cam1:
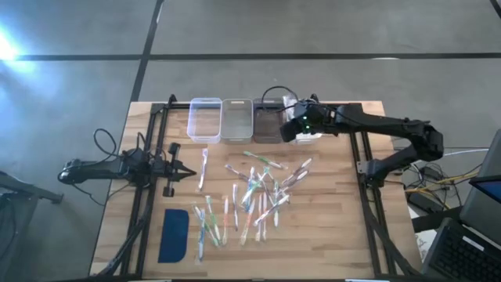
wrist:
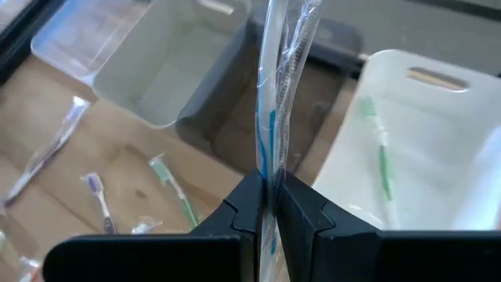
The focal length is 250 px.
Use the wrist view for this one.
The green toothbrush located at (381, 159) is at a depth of 289 millimetres.
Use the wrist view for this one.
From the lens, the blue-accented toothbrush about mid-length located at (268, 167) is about 111 millimetres away.
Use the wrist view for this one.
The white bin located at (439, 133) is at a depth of 291 millimetres.
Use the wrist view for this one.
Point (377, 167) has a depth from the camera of 292 millimetres.
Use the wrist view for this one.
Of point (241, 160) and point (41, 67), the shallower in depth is point (241, 160).
